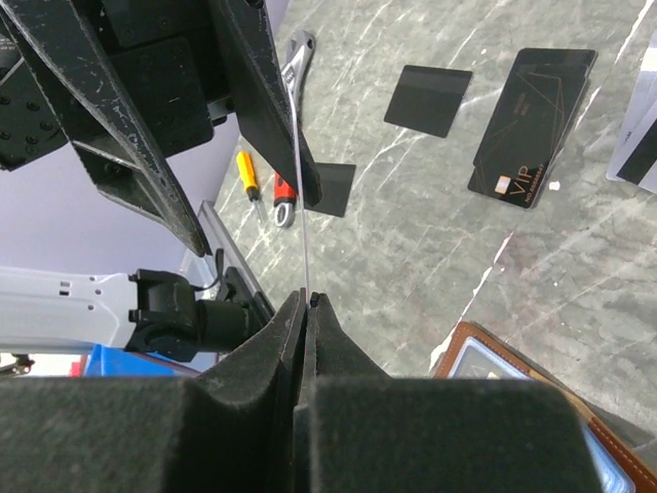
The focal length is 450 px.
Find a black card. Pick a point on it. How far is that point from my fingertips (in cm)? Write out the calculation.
Where the fingertips would meet: at (309, 300), depth ≈ 14.9 cm
Black card: at (431, 87), depth ≈ 37.2 cm
Ahead = object depth − fingertip depth = 37.2 − 14.9 = 22.3 cm
Right of the fingertips ≈ 9.4 cm
Down from the fingertips ≈ -15.0 cm
Distance = √(ahead² + right² + down²) = √(22.3² + 9.4² + (-15.0)²) = 28.5 cm
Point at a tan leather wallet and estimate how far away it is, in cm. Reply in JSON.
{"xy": [640, 469], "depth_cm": 19.1}
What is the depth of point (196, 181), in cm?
74.6
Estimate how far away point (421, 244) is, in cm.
35.4
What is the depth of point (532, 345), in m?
0.267
